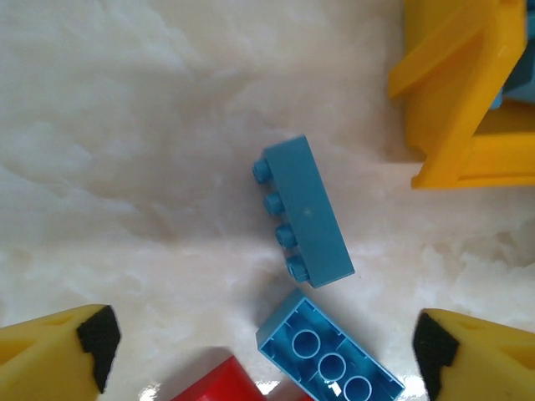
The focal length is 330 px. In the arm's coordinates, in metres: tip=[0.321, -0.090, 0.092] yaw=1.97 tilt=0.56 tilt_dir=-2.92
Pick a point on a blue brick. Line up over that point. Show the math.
Blue brick: at (309, 213)
Going straight down, the gripper lands at: (248, 283)
Offset right in the image ≈ 0.023 m
Offset up in the image ≈ 0.035 m
Image right, in the arm's axes = (cos(yaw), sin(yaw)) = (cos(1.97), sin(1.97)) = (-0.389, 0.921)
Image up, in the arm's axes = (-sin(yaw), cos(yaw)) = (-0.921, -0.389)
Move = offset right * image right + offset up * image up = 0.023 * (-0.389, 0.921) + 0.035 * (-0.921, -0.389) = (-0.041, 0.008) m
Target = tip + move = (0.321, -0.090) + (-0.041, 0.008) = (0.280, -0.082) m
Distance to move = sqrt((-0.041)^2 + 0.008^2) = 0.042 m
Lined up to begin with (within 0.02 m)? 0.042 >= 0.02, so no
